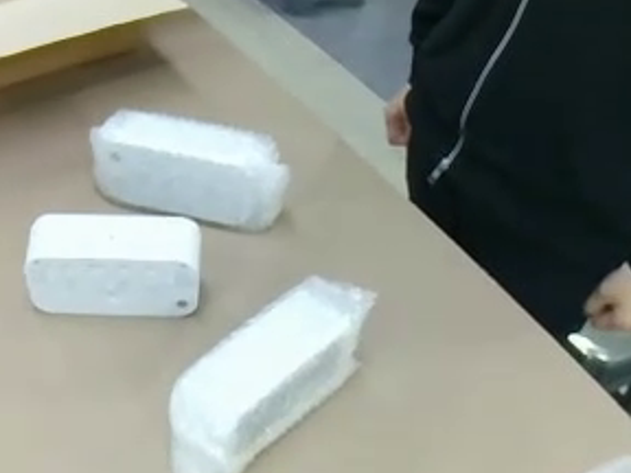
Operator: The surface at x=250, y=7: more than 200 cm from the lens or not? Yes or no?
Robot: Yes
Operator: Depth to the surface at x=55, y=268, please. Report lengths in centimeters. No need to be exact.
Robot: 58
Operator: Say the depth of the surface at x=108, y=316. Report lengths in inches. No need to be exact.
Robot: 25
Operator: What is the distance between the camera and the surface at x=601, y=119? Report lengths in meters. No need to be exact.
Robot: 0.73
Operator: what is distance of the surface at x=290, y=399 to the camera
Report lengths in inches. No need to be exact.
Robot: 21
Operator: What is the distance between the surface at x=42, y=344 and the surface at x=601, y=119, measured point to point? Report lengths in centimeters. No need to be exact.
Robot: 54
